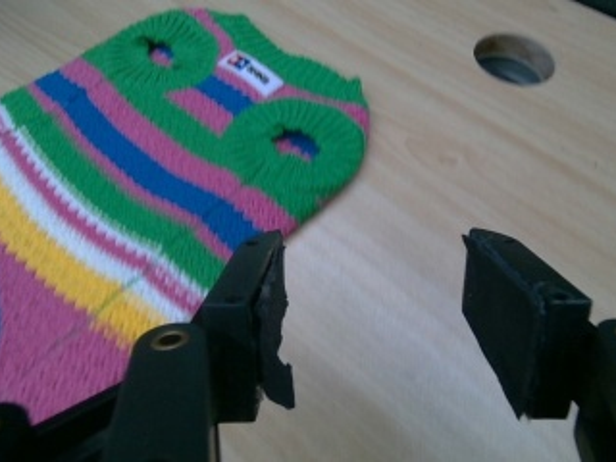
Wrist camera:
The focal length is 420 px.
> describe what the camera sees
A colorful striped knitted garment with green-ringed armholes lies on a light wood-grain surface with a round hole in it, with black gripper jaws in the foreground.
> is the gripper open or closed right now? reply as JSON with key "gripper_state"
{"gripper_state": "open"}
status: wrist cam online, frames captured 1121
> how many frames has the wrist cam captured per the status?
The status says 1121 frames have been captured.
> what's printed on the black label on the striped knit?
The label on the striped knit is white, not black, and its small print is too blurry to read reliably.
> camera to the white label at pixel [249, 68] distance pls
[cm] Round it. Number only.
23
> How far would I have to move to get from point [172, 83] to the white label at pixel [249, 68] in a straight line? [cm] Round it. Number only.
4
